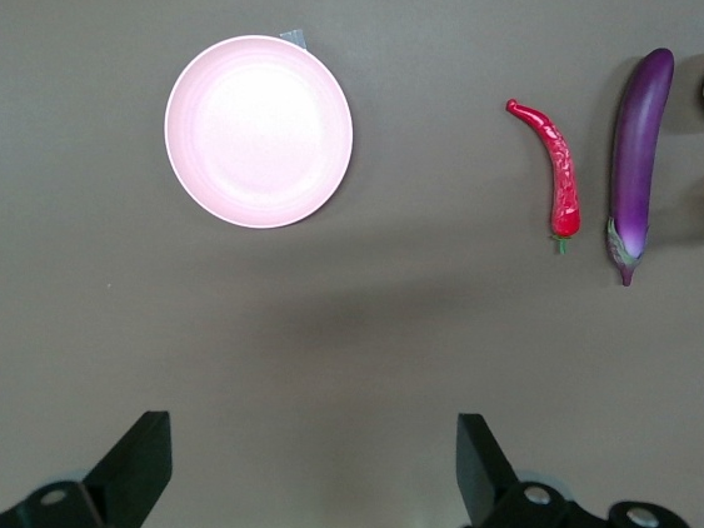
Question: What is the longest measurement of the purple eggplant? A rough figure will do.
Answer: 226 millimeters

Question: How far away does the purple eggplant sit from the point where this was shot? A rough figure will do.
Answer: 486 millimeters

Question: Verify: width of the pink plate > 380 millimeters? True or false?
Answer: false

